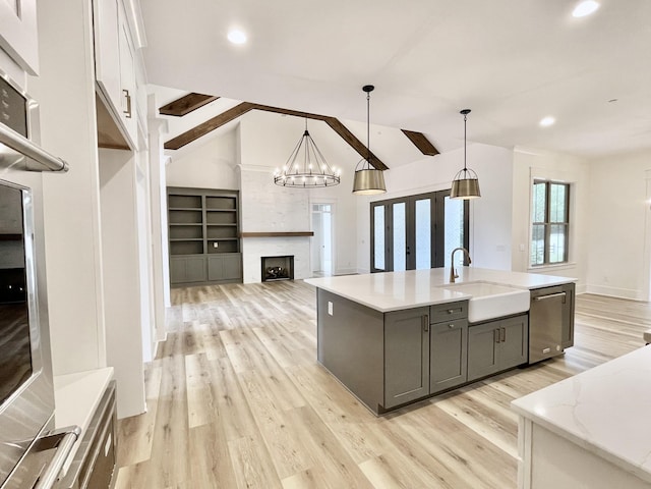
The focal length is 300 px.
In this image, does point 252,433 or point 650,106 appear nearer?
point 252,433

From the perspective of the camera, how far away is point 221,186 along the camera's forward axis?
8.34m

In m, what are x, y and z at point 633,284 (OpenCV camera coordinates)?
(5.84, 0.76, 5.77)

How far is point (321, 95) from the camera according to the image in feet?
11.1

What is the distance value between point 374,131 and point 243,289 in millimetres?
4978

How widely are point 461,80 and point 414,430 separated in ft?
10.3

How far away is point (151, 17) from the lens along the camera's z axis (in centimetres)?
210

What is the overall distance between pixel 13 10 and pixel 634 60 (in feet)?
13.3

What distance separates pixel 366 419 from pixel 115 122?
252cm

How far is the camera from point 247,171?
814 cm

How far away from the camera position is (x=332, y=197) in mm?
9609

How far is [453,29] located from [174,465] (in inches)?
135

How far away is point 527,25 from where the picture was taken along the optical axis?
86.2 inches

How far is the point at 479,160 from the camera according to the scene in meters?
5.97

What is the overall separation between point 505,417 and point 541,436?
1731 mm

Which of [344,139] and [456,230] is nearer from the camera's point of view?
[456,230]

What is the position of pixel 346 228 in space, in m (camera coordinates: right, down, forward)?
(0.69, -0.52, 9.99)

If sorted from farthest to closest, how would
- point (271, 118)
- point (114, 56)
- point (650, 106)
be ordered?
1. point (271, 118)
2. point (650, 106)
3. point (114, 56)

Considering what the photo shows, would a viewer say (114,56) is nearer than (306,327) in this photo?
Yes

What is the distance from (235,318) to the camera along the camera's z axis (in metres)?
4.90

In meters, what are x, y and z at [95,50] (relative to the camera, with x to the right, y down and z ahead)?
(-1.01, -0.85, 1.33)

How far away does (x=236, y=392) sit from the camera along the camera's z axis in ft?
8.68

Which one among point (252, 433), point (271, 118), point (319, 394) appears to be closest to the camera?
point (252, 433)
